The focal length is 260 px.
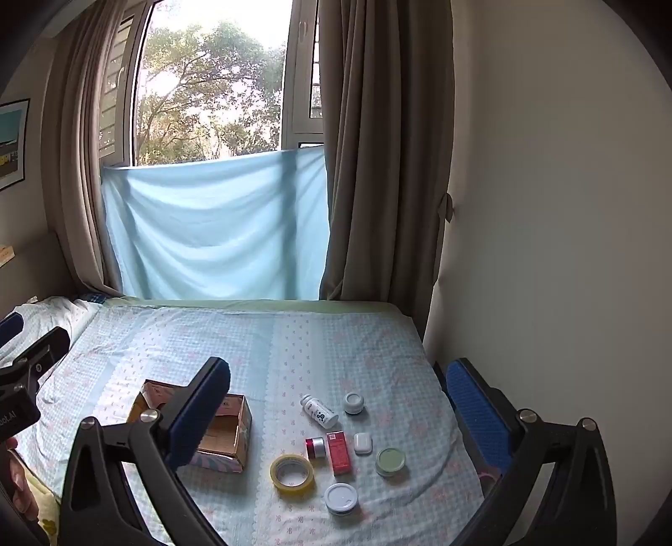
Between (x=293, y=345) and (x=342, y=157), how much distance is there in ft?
2.196

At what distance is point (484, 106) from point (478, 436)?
3.115 feet

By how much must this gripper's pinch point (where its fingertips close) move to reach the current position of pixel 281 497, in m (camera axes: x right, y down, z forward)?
(-0.122, 0.425, 0.288)

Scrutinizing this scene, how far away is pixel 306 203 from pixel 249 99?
0.587 m

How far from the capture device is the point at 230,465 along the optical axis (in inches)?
17.32

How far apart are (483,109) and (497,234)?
441 mm

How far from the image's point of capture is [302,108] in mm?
915

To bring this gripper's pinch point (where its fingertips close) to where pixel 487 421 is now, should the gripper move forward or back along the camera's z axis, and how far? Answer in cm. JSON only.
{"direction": "back", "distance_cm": 5.5}

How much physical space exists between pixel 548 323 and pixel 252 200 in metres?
1.186

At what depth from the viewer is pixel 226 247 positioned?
3.853ft

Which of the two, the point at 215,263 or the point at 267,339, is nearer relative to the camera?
the point at 267,339

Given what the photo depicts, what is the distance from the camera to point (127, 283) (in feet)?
3.982

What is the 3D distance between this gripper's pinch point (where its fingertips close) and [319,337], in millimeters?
782

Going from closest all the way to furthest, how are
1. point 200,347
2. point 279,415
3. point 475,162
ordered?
1. point 279,415
2. point 475,162
3. point 200,347

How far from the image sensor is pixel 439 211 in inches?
35.03

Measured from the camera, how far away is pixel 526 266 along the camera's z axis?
53.9 cm

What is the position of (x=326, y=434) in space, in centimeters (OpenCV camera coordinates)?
(-2.3, 35.1, 54.7)

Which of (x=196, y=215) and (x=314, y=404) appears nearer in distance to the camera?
(x=314, y=404)

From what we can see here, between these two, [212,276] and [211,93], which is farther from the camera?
[212,276]

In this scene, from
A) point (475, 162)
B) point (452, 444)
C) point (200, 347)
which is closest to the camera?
point (452, 444)

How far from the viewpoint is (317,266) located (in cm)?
126.6

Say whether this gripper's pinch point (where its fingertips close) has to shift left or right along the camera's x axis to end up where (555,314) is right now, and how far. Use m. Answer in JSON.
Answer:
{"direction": "right", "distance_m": 0.505}

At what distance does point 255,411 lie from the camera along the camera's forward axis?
2.048 feet

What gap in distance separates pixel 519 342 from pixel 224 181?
127.2cm

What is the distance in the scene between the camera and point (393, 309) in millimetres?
1073

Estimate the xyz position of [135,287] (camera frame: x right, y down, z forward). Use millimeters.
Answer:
(-1242, -3, 1233)

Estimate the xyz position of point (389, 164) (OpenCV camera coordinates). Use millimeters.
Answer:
(195, -449, 851)
